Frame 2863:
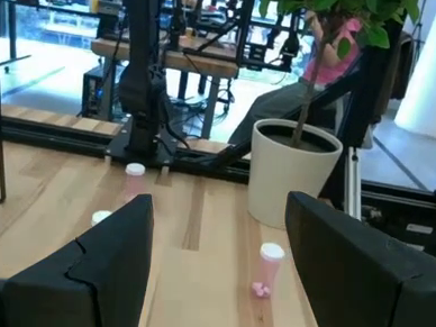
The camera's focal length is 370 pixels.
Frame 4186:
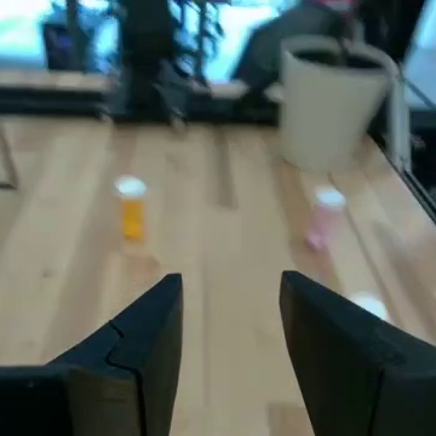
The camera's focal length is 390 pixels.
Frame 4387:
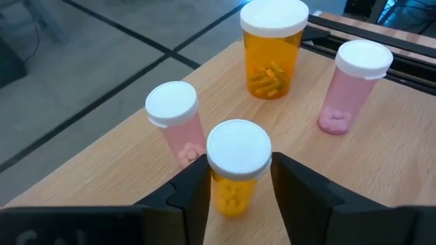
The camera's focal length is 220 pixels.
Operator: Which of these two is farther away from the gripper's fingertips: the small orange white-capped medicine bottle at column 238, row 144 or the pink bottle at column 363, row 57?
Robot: pink bottle
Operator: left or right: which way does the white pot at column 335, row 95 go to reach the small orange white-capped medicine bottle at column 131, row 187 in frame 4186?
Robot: left
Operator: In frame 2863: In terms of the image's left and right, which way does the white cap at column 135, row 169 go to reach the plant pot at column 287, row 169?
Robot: right
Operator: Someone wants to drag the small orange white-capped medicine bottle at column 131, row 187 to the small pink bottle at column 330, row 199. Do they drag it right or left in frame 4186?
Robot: right
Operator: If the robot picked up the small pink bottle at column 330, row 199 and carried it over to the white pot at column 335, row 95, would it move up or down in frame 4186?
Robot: up
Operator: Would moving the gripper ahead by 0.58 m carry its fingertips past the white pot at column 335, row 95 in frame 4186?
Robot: Yes
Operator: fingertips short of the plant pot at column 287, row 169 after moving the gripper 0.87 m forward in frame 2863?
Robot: No
